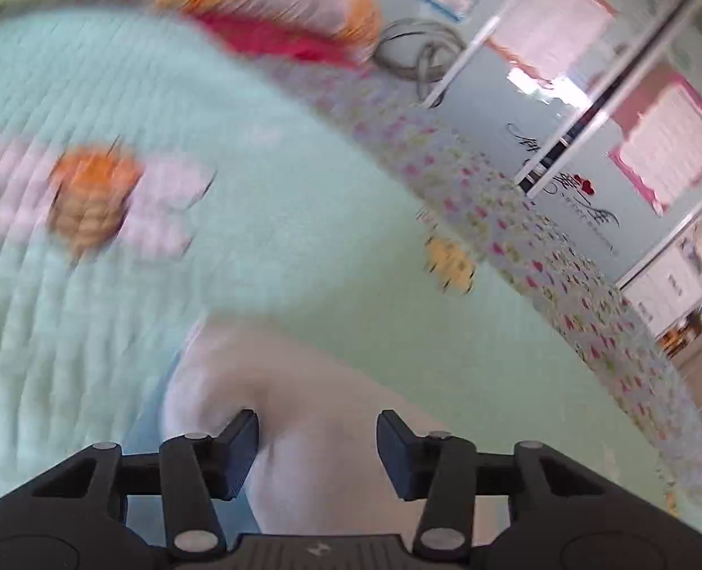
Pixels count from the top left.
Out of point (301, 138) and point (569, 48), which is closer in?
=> point (301, 138)
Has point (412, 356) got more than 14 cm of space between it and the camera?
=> yep
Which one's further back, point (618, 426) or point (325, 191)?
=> point (618, 426)
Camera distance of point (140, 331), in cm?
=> 21.3
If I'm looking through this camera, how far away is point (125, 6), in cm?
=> 41.6
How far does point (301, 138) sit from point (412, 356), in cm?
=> 30.8
